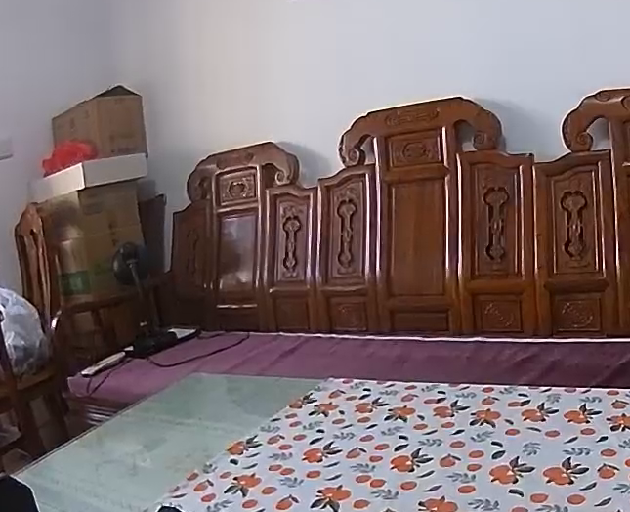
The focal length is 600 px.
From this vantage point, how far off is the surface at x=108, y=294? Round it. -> About 214 cm.
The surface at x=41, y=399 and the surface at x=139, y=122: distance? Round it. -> About 120 cm.
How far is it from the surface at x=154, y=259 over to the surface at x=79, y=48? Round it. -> About 112 cm.
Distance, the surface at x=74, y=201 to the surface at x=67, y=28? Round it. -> About 97 cm.
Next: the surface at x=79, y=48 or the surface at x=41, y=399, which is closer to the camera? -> The surface at x=41, y=399.
